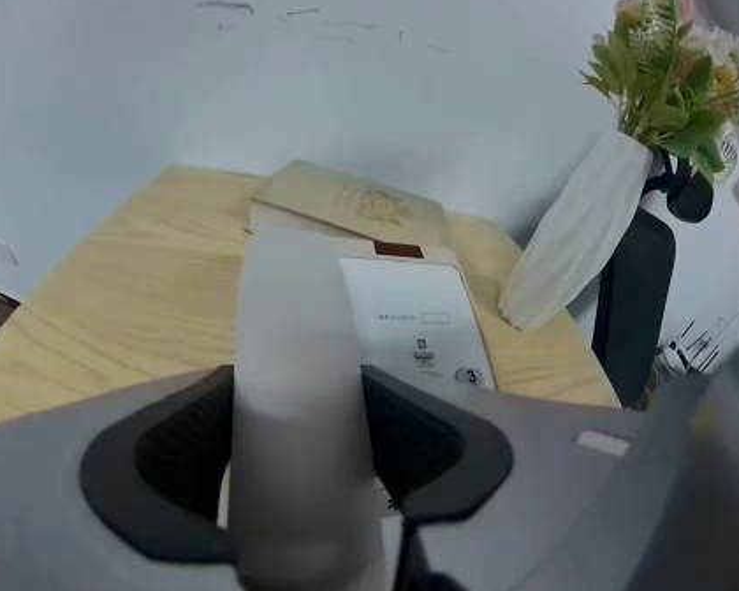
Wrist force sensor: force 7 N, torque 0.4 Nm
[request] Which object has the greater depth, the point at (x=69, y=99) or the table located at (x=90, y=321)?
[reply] the point at (x=69, y=99)
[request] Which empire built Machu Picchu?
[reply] Machu Picchu was built by the Inca Empire in the 15th century.
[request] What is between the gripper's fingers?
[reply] A long, smooth whitish object
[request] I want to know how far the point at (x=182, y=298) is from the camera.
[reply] ~7.5 inches
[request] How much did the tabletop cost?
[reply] I can't tell its price from a photo.
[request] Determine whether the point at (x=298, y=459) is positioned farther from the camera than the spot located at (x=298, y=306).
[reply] no
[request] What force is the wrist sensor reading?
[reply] 7 N
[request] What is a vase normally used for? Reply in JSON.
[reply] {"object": "vase", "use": "holding flowers"}
